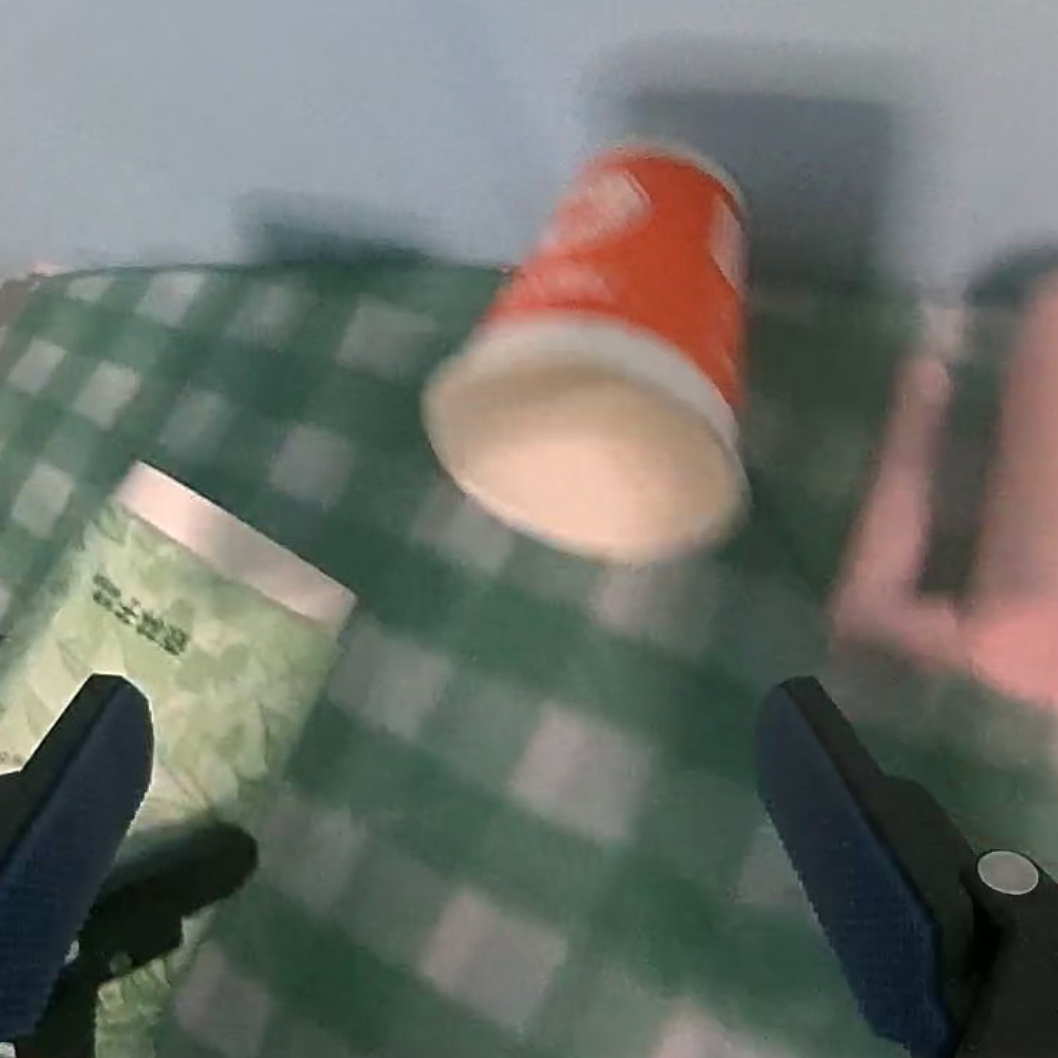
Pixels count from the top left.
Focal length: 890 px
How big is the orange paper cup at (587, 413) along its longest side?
11.6 cm

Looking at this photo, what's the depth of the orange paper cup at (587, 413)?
22.1 cm

